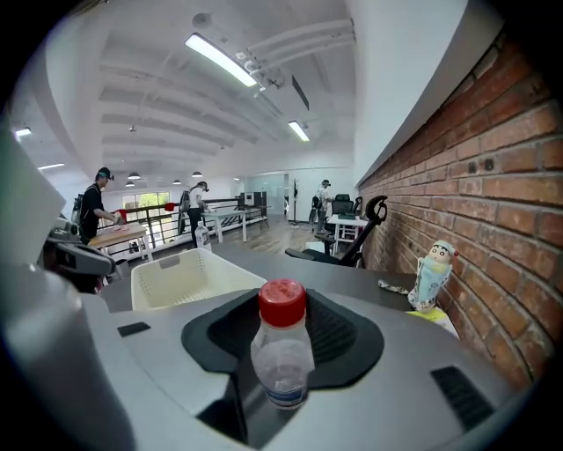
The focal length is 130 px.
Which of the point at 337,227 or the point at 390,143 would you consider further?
the point at 337,227

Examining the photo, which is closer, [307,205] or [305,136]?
[305,136]

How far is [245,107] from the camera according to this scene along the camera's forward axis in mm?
2798

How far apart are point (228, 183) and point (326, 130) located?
4290mm

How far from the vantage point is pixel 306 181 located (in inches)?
192.67

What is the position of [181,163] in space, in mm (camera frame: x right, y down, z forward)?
(-4768, -2895, 5003)

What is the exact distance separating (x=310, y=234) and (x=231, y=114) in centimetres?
412.5

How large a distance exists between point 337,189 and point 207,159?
584.6 centimetres

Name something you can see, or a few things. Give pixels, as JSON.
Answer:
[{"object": "bottle", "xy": [281, 351]}]

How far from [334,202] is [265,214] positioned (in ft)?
10.82

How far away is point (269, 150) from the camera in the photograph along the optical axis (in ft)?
17.10

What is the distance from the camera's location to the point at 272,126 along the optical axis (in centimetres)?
400.9

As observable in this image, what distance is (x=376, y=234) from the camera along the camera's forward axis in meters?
1.40

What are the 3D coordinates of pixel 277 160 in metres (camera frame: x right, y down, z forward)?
(-0.229, -2.667, 5.178)

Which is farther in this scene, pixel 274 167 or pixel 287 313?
pixel 274 167

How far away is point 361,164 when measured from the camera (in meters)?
1.92

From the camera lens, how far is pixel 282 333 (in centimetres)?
8.1

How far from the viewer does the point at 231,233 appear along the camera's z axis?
12.861ft
